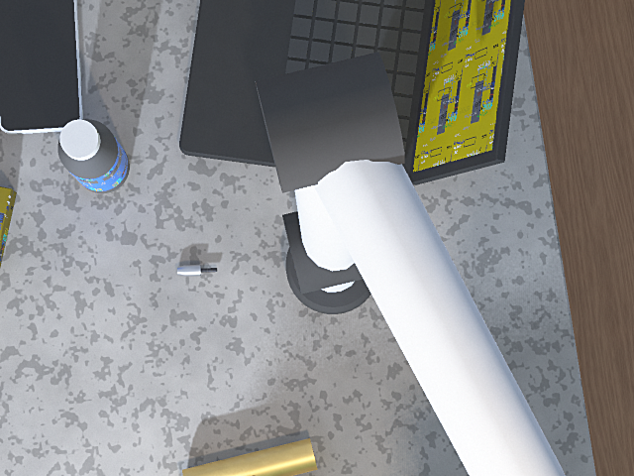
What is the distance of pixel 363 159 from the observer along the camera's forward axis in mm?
861

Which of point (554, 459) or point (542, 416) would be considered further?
point (542, 416)

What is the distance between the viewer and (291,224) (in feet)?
4.028

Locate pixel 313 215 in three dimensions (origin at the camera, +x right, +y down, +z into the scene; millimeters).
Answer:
(-2, -14, 1028)

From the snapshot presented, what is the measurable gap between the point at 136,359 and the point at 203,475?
0.117m

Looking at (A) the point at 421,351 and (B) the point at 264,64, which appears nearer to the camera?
(A) the point at 421,351

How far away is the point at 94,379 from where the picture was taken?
143.5 centimetres

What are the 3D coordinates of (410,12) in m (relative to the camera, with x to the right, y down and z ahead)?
(0.081, -0.195, 1.456)

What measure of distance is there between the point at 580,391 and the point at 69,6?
550mm

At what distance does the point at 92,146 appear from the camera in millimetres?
1311

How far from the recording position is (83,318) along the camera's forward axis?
56.71 inches

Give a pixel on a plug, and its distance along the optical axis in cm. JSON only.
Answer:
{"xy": [193, 270], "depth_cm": 143.5}

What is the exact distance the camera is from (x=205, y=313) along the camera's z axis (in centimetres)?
144.1

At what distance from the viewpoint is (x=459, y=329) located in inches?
34.72

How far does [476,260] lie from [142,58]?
1.112 ft

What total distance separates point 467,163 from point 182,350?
303 mm

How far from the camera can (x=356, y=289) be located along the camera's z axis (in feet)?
4.619

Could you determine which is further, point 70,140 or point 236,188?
point 236,188
